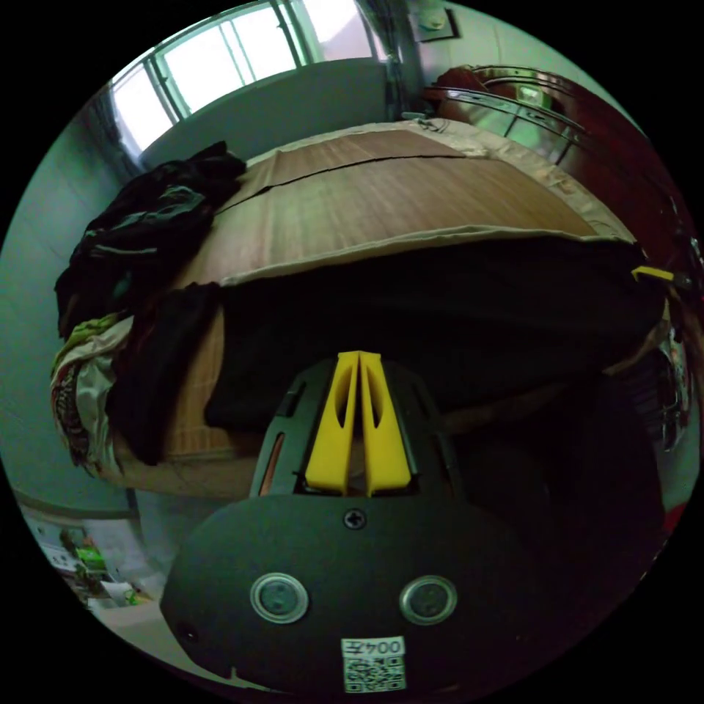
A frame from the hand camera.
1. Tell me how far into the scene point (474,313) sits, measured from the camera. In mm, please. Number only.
279
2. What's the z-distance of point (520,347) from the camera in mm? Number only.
247
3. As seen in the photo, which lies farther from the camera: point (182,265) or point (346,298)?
point (182,265)
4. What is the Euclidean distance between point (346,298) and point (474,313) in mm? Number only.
201
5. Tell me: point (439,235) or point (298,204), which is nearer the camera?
point (439,235)
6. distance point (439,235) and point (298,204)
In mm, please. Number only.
456
